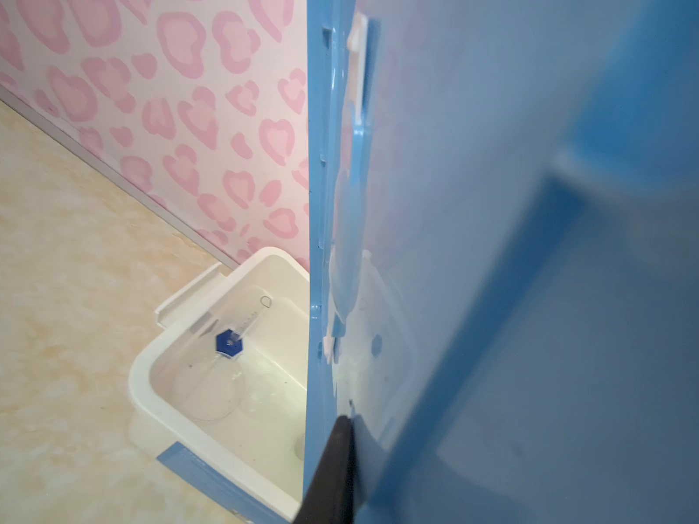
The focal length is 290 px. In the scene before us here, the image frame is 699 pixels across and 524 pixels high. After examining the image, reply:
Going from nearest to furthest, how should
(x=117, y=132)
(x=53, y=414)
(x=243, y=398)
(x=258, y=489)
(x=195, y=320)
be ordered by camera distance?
(x=258, y=489) → (x=195, y=320) → (x=53, y=414) → (x=243, y=398) → (x=117, y=132)

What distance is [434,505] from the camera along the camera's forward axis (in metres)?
0.058

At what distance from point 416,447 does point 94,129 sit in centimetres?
66.6

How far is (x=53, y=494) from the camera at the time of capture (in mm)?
308

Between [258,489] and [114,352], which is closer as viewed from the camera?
[258,489]

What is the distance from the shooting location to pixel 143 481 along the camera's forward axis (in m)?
0.348

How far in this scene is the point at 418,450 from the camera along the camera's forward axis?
0.062m

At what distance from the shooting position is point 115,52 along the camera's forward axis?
17.49 inches

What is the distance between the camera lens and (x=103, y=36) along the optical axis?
0.435 m

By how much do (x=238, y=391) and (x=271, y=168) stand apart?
1.074 ft

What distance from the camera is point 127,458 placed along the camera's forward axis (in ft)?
1.150

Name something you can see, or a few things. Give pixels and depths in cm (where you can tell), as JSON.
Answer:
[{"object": "blue-based cylinder", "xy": [229, 342], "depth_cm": 48.0}, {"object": "clear petri dish", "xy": [207, 385]}]

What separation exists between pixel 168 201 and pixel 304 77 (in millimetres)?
335

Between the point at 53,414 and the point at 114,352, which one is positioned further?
the point at 114,352

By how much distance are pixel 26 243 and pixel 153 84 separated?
0.838 feet

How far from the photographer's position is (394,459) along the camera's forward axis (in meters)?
0.066

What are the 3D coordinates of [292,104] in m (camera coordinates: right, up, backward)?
(-0.079, 0.212, -0.431)

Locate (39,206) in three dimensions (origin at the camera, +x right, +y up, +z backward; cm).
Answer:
(-41.3, 7.0, -43.0)
